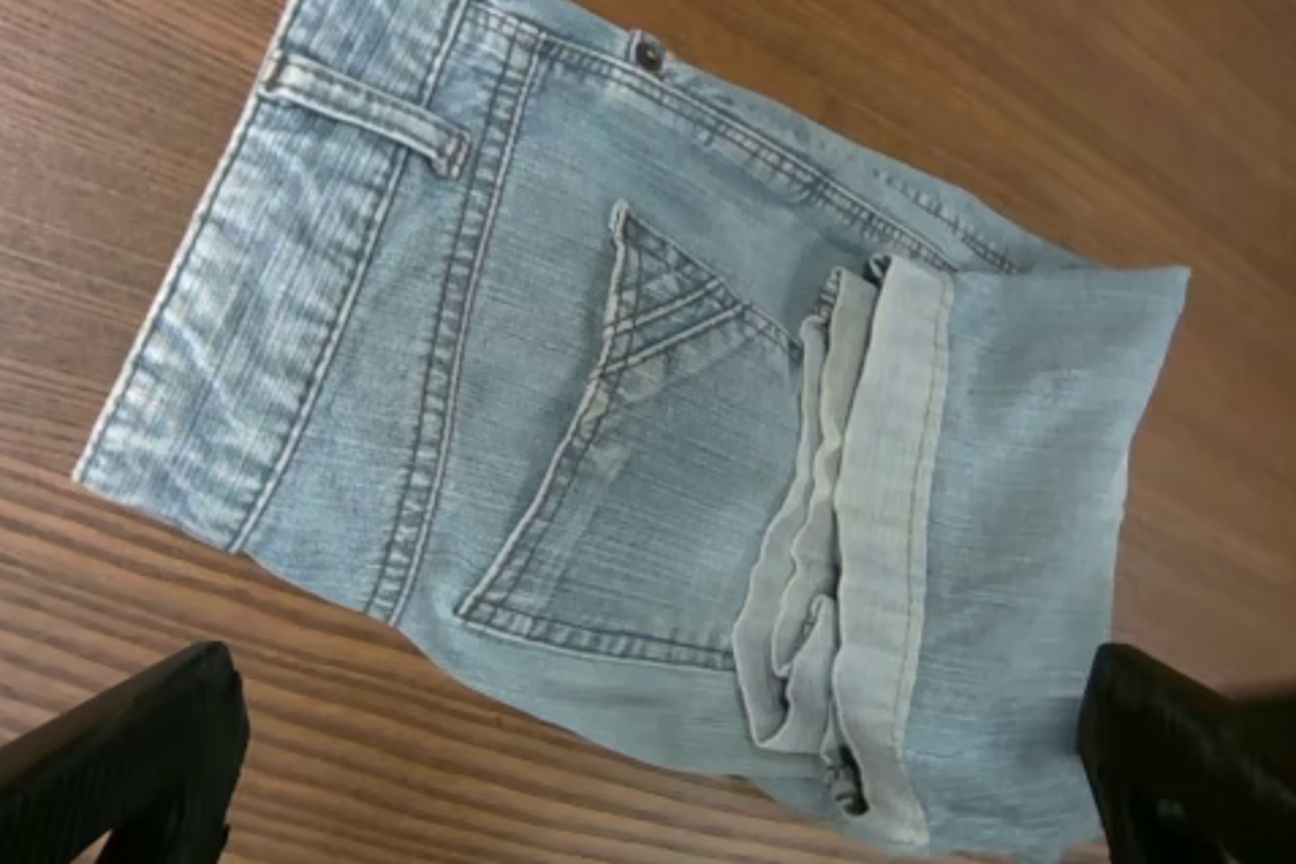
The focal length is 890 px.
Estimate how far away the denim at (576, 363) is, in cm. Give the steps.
Actual span ≈ 35.6 cm
Edges: (201, 198), (1109, 599)
Span in the image = √((1109 − 201)² + (599 − 198)²) = 993 px
Distance from the camera = focal length × actual span ÷ span in the image = 890 × 35.6 ÷ 993 = 31.9 cm
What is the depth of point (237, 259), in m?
0.251
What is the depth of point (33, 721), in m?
0.226
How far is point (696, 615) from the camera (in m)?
0.304
